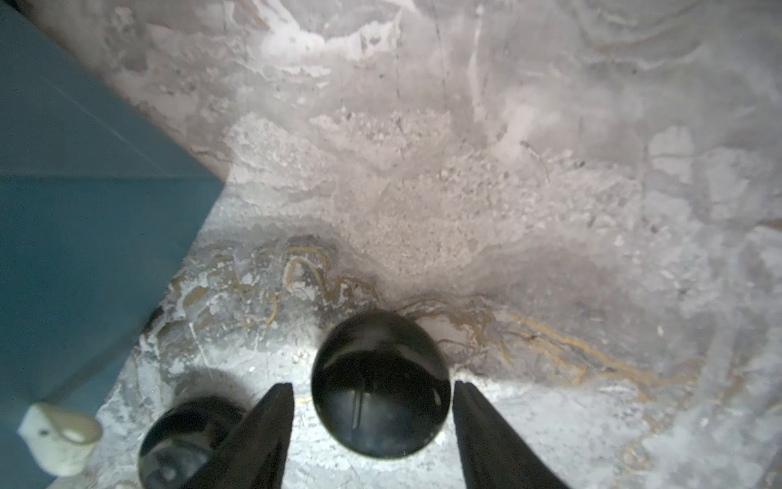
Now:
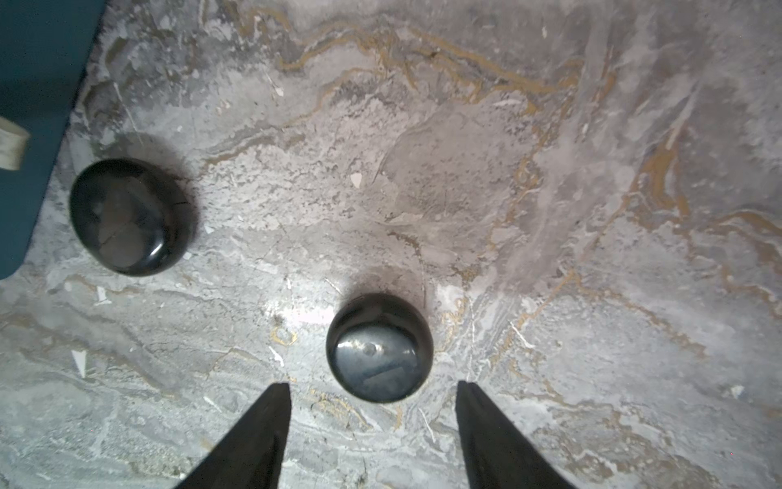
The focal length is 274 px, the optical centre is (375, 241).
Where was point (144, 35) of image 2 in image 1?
[225, 287]
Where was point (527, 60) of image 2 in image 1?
[634, 349]
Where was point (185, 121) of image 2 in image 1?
[259, 364]
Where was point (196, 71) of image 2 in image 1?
[275, 323]
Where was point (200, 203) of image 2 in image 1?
hidden
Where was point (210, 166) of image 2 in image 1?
hidden
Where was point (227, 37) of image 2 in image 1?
[311, 298]
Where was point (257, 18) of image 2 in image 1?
[343, 286]
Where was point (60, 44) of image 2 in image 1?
[143, 302]
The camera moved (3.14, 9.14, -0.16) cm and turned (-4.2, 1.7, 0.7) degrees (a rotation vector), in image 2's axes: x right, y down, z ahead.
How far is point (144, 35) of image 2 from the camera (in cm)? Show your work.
In image 1: (225, 287)
Lens distortion: small, but non-square pixels can throw off triangulation
Estimated depth ≈ 11.5 cm
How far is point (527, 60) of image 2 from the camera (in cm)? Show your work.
In image 1: (634, 349)
Lens distortion: small, but non-square pixels can throw off triangulation
Estimated depth ≈ 10.3 cm
